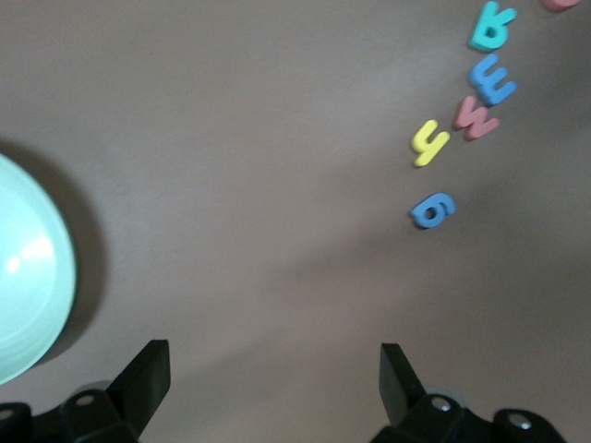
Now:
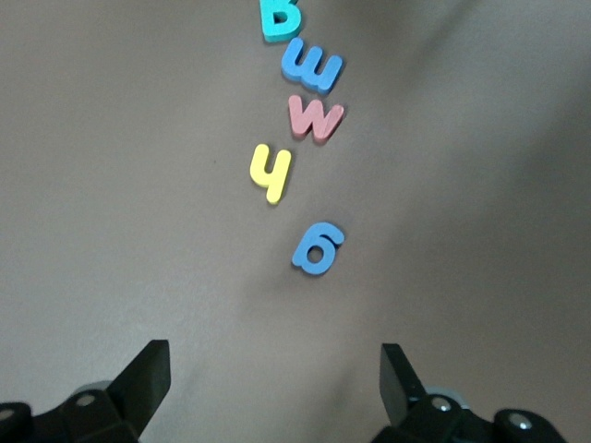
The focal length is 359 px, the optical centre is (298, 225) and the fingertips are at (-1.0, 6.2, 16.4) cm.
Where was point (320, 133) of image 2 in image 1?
[475, 133]
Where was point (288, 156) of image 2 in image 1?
[447, 137]
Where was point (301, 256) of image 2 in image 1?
[419, 211]
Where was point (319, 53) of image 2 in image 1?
[503, 75]
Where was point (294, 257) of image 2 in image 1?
[413, 210]
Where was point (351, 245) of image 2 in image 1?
[458, 217]
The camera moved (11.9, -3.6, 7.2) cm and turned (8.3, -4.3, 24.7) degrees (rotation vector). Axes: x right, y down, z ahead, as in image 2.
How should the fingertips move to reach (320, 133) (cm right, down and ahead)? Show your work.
Same point in image 1: (475, 133)
Lens distortion: small
With the camera's turn undone = (475, 133) rotated by (-8.3, 4.3, -24.7) degrees = (457, 113)
Disparity in x = 457 - 320 = 137 px
Pixels from centre = 457 - 298 = 159 px
Depth = (focal length * move right - pixels from centre * move ahead) / disparity = (359 * 11.9 - 159 * 7.2) / 137 = (4272.1 - 1144.8) / 137 = 3127.3 / 137 = 22.8 cm
Right of the camera = (x - centre x) * depth / focal length = (320 - 298) * 22.8 / 359 = 1.4 cm
Down from the camera = (y - centre y) * depth / focal length = (133 - 225) * 22.8 / 359 = -5.8 cm
Offset = (right, down, depth) - fingertips = (1.4, -5.8, 22.8) - (-1.0, 6.2, 16.4) = (2.4, -12.0, 6.4) cm
Would the fingertips close on that exact spot? no
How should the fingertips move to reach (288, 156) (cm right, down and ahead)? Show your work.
Same point in image 1: (447, 137)
Lens distortion: small
With the camera's turn undone = (447, 137) rotated by (-8.3, 4.3, -24.7) degrees = (433, 128)
Disparity in x = 433 - 288 = 145 px
Pixels from centre = 433 - 298 = 135 px
Depth = (focal length * move right - pixels from centre * move ahead) / disparity = (359 * 11.9 - 135 * 7.2) / 145 = (4272.1 - 972) / 145 = 3300.1 / 145 = 22.8 cm
Right of the camera = (x - centre x) * depth / focal length = (288 - 298) * 22.8 / 359 = -0.6 cm
Down from the camera = (y - centre y) * depth / focal length = (156 - 225) * 22.8 / 359 = -4.4 cm
Offset = (right, down, depth) - fingertips = (-0.6, -4.4, 22.8) - (-1.0, 6.2, 16.4) = (0.4, -10.6, 6.4) cm
Would the fingertips close on that exact spot? no
